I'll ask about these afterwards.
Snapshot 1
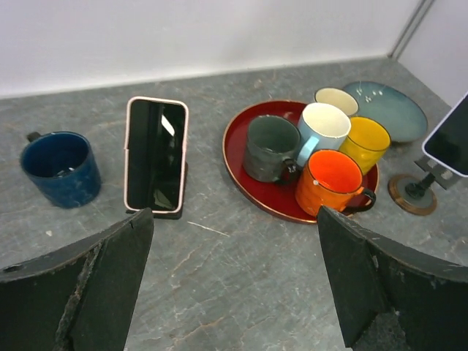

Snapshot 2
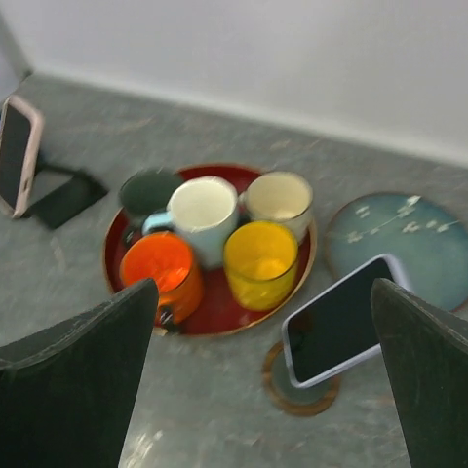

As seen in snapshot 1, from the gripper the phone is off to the left.
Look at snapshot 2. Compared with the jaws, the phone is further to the right in the image.
